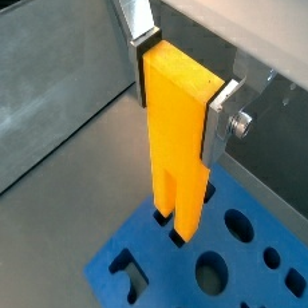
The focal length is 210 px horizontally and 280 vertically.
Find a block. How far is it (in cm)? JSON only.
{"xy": [178, 150], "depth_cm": 14.8}
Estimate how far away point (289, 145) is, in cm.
33.3
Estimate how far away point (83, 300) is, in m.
0.300
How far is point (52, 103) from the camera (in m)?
0.431
